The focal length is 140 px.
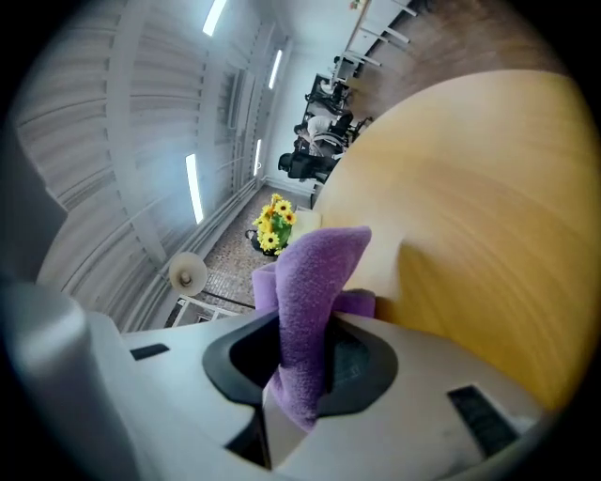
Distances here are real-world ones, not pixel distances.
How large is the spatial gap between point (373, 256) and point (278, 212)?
256mm

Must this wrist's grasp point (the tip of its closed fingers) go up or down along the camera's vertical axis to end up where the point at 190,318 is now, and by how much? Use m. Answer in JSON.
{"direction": "down", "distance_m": 1.142}

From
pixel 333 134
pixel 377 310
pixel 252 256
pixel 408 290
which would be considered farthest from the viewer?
pixel 252 256

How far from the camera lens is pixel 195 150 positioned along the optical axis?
2163mm

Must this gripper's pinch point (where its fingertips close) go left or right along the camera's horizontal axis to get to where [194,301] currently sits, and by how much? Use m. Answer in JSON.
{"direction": "left", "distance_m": 1.419}

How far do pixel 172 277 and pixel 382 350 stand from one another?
530 mm

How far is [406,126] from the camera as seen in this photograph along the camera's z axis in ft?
0.392

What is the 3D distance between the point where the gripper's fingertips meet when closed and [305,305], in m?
0.029

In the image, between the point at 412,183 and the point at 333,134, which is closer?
the point at 412,183

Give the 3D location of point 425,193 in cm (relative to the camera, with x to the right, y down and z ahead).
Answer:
(10.4, -3.7, 9.4)

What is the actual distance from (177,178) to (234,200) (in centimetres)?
208.7

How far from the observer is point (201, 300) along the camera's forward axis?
2.163 m

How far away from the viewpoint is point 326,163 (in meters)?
1.759

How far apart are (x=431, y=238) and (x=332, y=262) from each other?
0.077 m

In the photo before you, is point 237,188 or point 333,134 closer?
point 333,134

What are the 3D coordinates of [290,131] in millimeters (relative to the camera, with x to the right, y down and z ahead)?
(-342, -3329, 3825)

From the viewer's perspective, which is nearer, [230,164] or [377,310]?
[377,310]

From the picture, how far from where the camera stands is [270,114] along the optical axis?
3506 mm

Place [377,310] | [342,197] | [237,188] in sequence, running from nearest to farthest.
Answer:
1. [377,310]
2. [342,197]
3. [237,188]

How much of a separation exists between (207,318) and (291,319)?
2.756 metres

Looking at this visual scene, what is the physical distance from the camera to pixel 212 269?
8.780 feet

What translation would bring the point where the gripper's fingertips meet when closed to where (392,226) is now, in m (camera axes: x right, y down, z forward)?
(0.098, -0.064, 0.021)

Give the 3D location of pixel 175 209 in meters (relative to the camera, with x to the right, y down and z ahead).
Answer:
(-2.373, -0.538, 2.123)

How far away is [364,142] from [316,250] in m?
0.257

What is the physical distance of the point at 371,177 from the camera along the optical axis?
0.185 meters

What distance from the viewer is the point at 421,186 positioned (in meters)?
0.100

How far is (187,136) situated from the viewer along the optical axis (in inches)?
70.71
